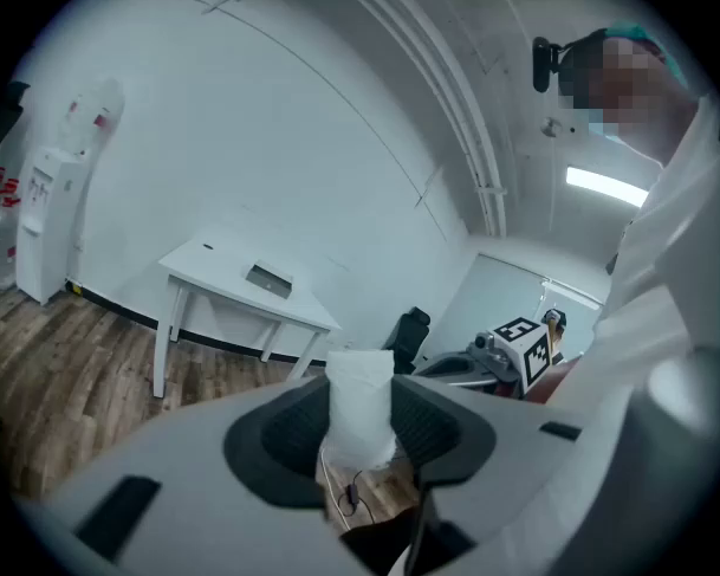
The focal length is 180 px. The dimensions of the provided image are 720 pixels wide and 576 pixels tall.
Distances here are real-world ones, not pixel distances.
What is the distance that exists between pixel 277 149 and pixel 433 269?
2.029 meters

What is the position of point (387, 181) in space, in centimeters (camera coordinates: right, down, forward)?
(22.2, -87.0, 132.4)

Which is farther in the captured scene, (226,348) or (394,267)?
(394,267)

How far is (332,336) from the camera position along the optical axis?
169.6cm

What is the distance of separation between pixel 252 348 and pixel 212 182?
1200 millimetres

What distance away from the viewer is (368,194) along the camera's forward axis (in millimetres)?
1288

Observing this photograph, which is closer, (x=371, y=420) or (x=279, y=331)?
(x=371, y=420)

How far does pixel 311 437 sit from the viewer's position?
0.231 feet

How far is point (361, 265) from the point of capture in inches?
60.17

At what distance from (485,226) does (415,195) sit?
1.420 metres

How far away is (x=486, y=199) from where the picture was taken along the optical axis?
1653 mm

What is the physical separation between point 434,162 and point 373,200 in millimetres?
867

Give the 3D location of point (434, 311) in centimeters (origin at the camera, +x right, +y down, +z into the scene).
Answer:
(102.3, 32.3, 232.9)

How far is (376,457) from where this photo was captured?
83 millimetres

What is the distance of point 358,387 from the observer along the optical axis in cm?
9.3

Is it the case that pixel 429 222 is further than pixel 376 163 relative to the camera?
Yes

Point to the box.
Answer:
(270,277)

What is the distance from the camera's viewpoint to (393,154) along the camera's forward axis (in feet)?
4.072
